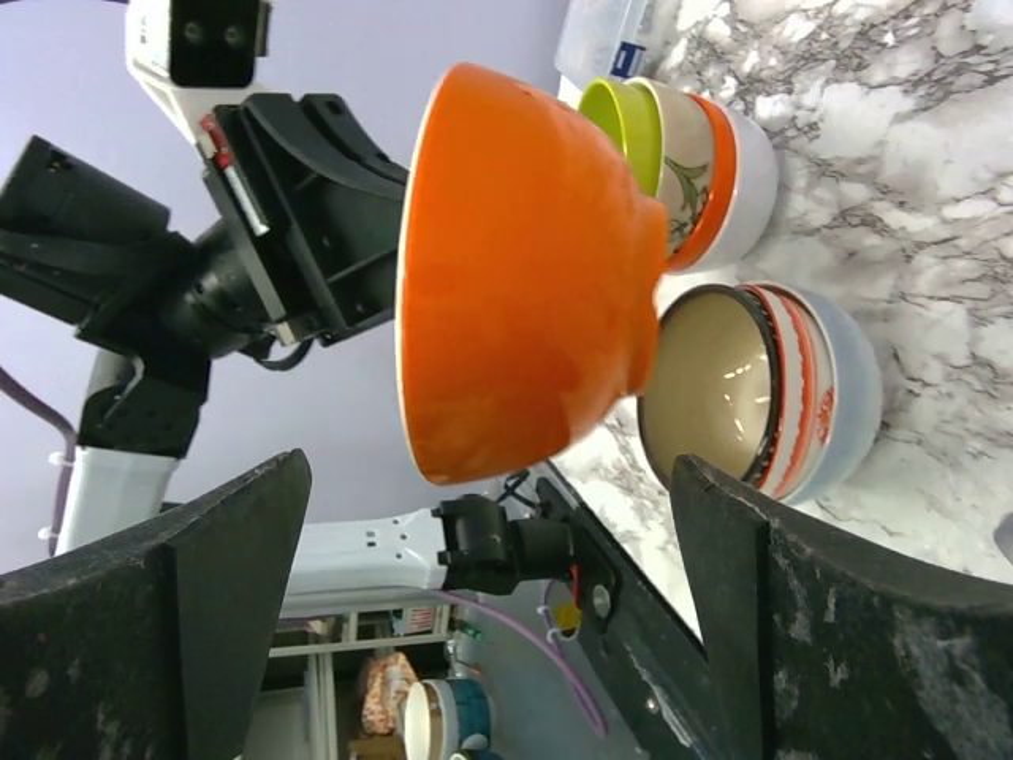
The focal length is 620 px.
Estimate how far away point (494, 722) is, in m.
0.85
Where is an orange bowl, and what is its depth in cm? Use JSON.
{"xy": [532, 260], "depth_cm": 13.3}
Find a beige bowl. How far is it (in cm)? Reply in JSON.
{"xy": [687, 135], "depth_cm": 34.2}
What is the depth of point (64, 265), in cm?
26.4
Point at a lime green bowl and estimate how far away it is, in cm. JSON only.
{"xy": [624, 111], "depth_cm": 33.8}
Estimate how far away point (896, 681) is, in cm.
6.0
